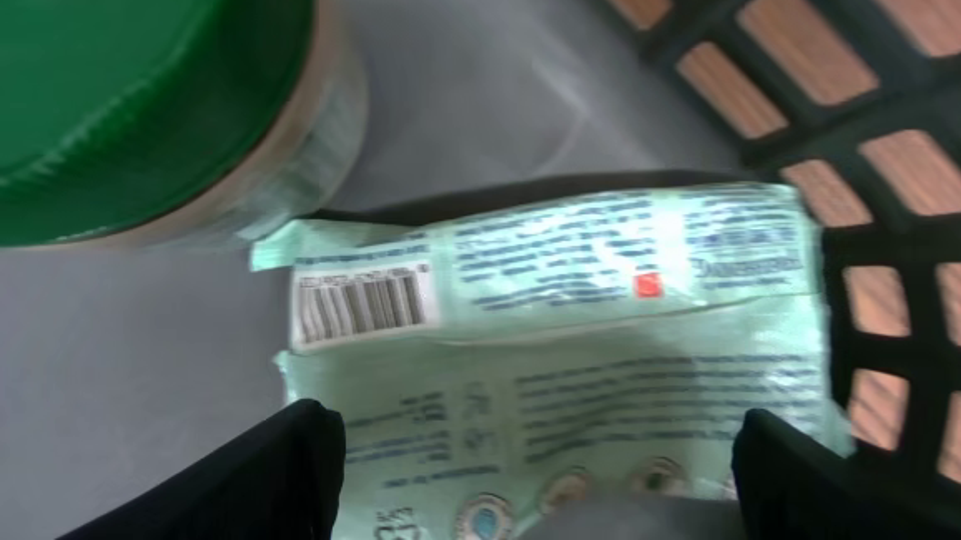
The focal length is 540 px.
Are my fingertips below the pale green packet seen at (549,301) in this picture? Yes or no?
yes
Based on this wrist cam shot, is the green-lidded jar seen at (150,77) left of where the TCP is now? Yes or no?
yes
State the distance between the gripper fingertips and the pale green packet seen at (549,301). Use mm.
27
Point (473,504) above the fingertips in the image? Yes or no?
no
